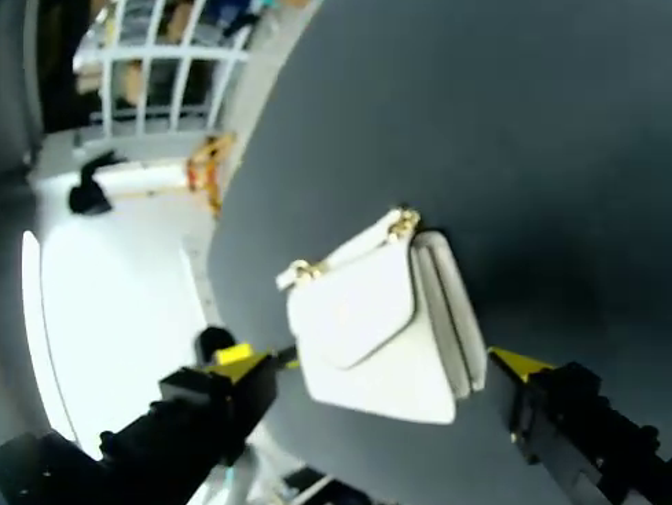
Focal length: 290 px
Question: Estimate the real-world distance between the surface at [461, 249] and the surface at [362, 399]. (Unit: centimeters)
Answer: Approximately 15.7 centimeters.

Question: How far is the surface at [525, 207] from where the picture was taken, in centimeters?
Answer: Approximately 15.7 centimeters.

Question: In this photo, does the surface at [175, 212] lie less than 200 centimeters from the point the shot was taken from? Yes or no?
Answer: No.

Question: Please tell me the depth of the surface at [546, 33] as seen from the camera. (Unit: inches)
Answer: Approximately 4.4 inches.

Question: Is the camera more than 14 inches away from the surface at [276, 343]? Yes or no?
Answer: Yes.

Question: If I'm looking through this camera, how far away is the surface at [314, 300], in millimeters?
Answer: Approximately 285 millimeters.

